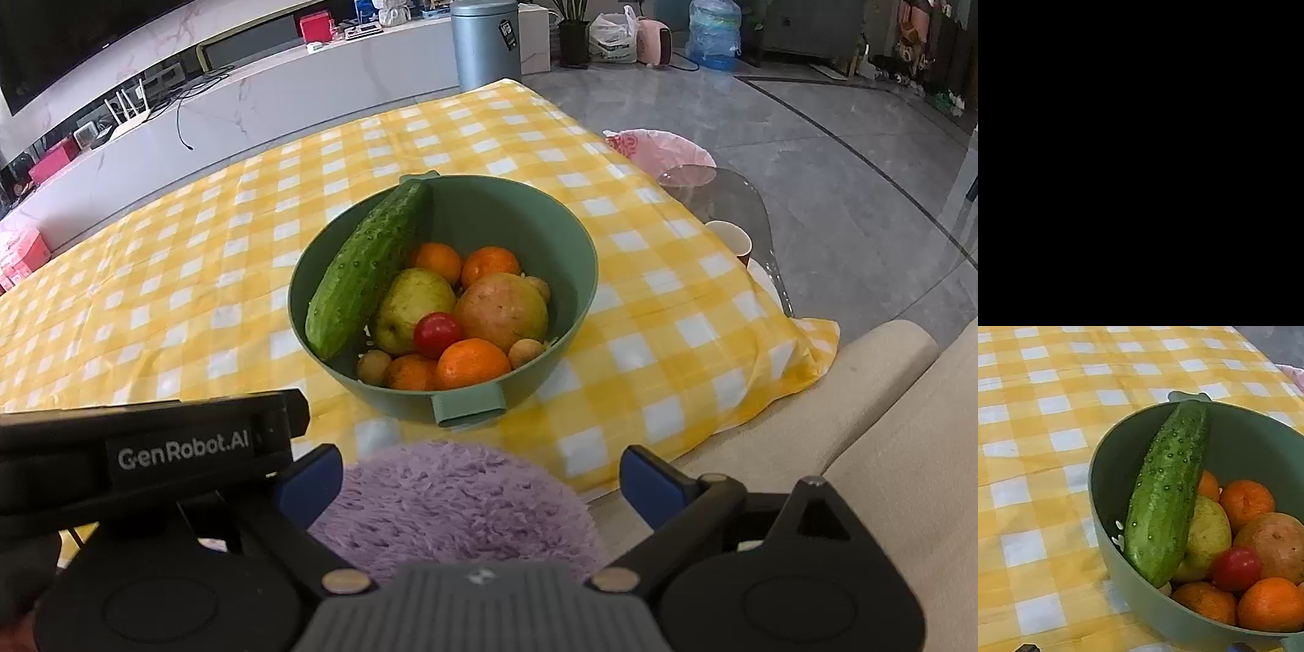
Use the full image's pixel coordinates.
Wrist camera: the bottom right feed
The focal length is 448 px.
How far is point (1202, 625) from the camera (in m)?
0.209
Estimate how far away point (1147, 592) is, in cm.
21.6
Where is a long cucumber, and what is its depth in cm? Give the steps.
Position in the image: (1168, 501)
Edges: (1135, 482), (1197, 496)
Size in the image = sqrt((1197 - 1135)**2 + (496 - 482)**2) = 64 px
Real size ~ 3.5 cm
Distance from the camera = focal length * real size / size in the image = 448 * 3.5 / 64 = 24.5 cm
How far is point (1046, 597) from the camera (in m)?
0.295
